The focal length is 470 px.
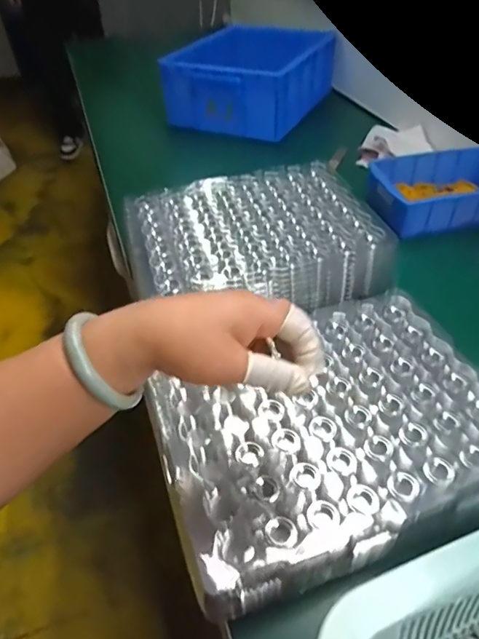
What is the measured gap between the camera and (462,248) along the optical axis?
25.81 inches

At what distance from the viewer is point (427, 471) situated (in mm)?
364

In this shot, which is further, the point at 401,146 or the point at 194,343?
the point at 401,146

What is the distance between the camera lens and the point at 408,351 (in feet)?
1.48

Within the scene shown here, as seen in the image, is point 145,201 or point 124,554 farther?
point 124,554

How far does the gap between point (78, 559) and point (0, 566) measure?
0.19 m

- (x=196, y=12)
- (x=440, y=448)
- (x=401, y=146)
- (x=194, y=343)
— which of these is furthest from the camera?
(x=196, y=12)

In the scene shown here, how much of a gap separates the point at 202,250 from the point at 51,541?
3.472 ft

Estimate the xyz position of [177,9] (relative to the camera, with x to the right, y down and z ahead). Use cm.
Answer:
(-22.7, -112.8, 172.9)

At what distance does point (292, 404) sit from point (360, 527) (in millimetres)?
114

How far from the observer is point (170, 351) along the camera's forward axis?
27.3 centimetres

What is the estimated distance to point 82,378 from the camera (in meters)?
0.28

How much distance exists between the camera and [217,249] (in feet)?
1.79

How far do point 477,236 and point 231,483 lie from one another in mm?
514

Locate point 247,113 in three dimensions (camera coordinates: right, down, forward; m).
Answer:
(0.017, -0.412, 0.947)

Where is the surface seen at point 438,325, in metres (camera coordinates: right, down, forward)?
(0.269, 0.008, 0.640)

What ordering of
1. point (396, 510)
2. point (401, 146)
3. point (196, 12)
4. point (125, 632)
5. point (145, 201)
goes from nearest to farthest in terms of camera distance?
point (396, 510) < point (145, 201) < point (401, 146) < point (125, 632) < point (196, 12)

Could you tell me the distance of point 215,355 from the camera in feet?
0.89

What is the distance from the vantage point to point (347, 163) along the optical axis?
0.87 meters

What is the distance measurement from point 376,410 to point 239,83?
0.74 m

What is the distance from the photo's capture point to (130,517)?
127.2cm

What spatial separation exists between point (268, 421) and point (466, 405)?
171mm

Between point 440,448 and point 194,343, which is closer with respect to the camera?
point 194,343
